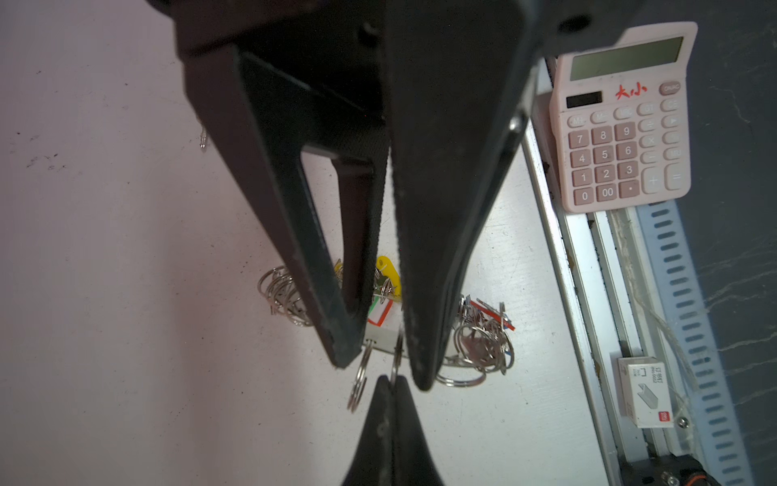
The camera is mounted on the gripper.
Right now, the calculator is 31.9 cm from the gripper tips.
